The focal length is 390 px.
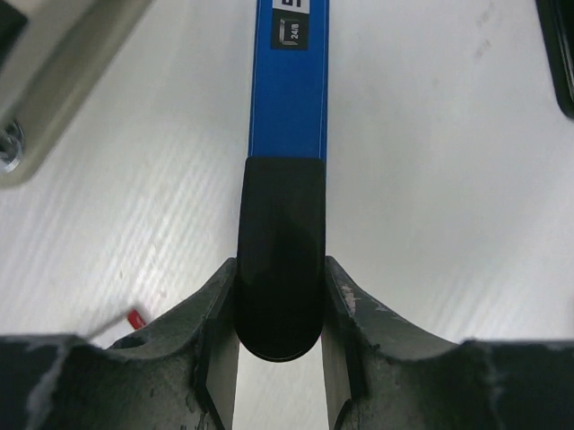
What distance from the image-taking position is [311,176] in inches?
4.91

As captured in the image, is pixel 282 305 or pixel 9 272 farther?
pixel 9 272

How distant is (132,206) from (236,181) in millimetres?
50

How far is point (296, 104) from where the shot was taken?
0.433ft

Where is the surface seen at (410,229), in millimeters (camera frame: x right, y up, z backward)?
(62, -7, -194)

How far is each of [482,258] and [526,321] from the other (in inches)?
1.75

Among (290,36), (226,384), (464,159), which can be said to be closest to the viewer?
(226,384)

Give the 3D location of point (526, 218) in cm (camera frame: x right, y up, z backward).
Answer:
(12.3, -0.2, -19.9)

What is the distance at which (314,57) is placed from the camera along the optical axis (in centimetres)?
13.5

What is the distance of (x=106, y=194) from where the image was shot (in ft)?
0.585

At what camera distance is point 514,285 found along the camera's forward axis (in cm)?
20.2

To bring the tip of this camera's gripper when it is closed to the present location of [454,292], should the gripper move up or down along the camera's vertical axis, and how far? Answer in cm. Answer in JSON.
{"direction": "down", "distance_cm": 2.1}

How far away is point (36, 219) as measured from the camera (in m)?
0.177

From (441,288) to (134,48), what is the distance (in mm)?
188

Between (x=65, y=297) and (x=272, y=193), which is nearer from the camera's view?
(x=272, y=193)

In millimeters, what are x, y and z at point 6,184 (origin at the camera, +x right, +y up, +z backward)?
(-124, 13, -170)

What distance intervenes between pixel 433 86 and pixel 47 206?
0.624 ft

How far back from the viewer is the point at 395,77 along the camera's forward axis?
0.605 feet

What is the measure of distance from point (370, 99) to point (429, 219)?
66 mm

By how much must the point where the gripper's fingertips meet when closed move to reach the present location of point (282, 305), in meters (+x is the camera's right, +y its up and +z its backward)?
(0.001, -0.009, 0.030)

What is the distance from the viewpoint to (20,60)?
0.125 meters

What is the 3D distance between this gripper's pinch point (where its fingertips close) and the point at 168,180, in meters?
0.071

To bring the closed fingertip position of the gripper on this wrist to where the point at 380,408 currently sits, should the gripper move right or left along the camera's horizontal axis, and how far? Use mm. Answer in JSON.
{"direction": "right", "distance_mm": 17}

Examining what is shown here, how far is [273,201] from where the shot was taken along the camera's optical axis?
0.122 m

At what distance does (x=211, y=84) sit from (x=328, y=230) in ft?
0.289

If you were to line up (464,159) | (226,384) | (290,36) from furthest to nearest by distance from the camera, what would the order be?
(464,159)
(290,36)
(226,384)
